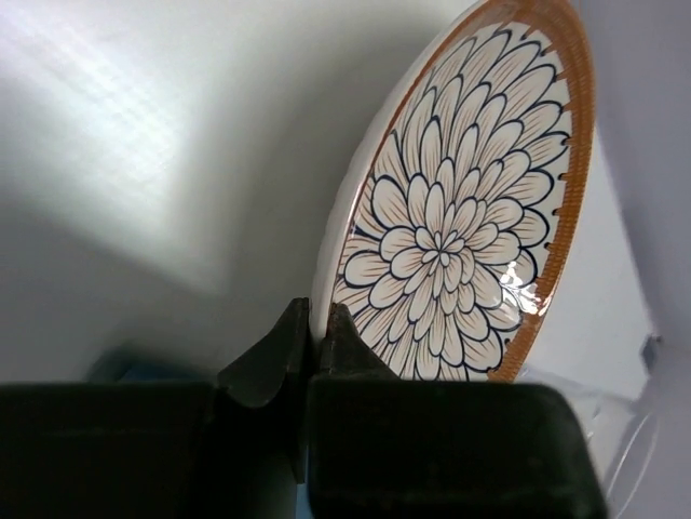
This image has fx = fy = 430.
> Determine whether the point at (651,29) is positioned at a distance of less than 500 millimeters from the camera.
Yes
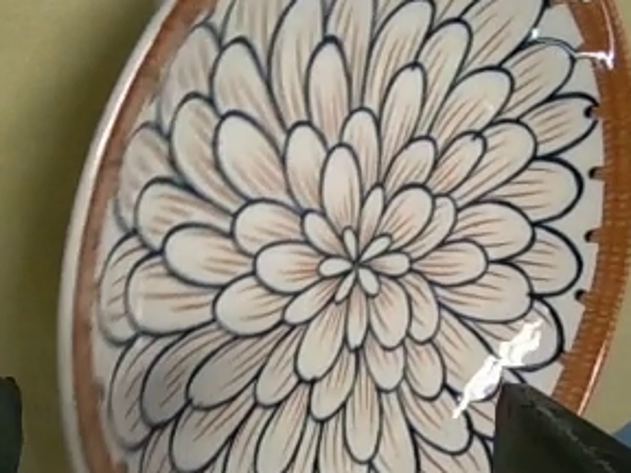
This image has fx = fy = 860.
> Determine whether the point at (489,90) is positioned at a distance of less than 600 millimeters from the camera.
Yes
